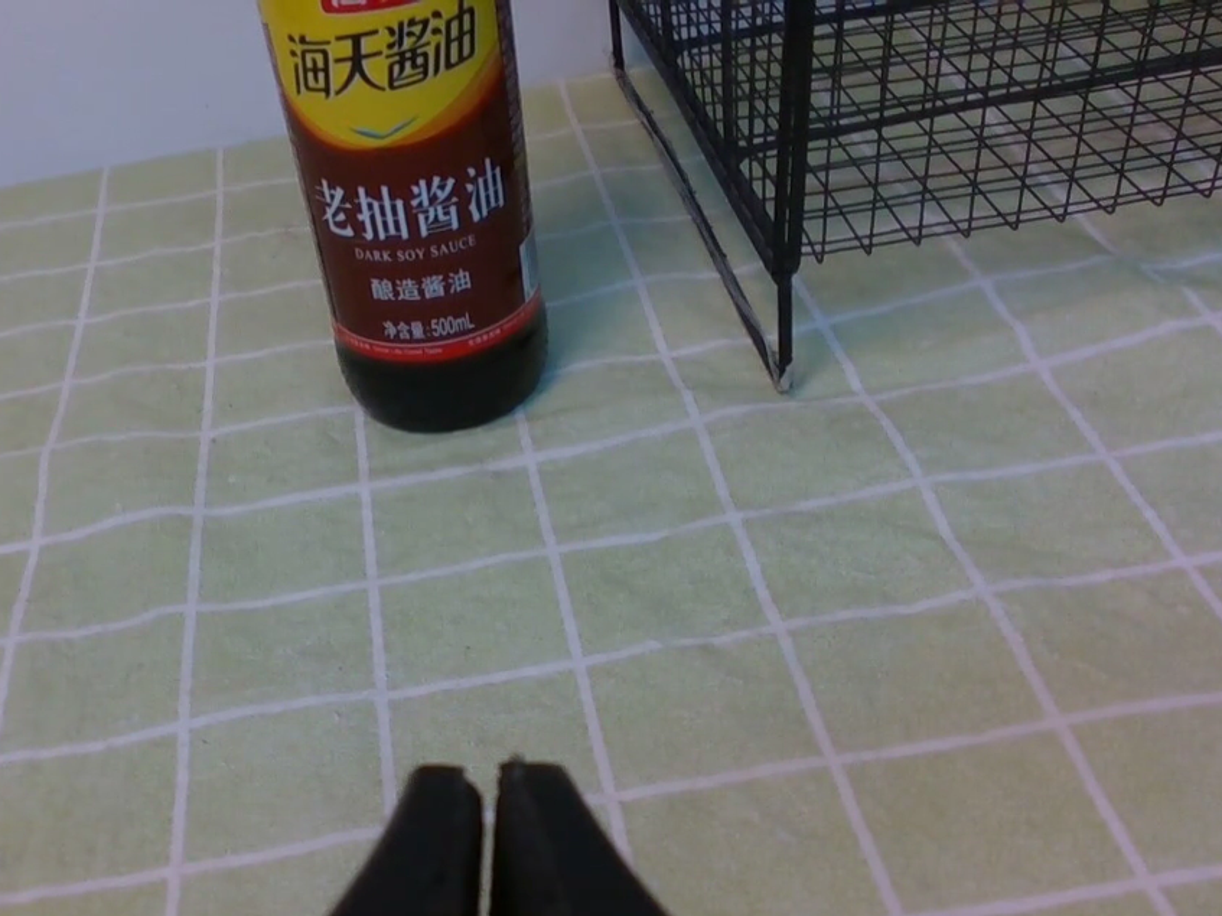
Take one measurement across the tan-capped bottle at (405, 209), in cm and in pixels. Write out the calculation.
Physical size ≈ 5.6 cm
Opposite edges: (312, 220), (528, 195)
Apparent size = √((528 − 312)² + (220 − 195)²) = 217 px
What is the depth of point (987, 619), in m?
0.298
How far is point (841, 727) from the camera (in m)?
0.281
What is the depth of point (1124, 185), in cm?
42.6
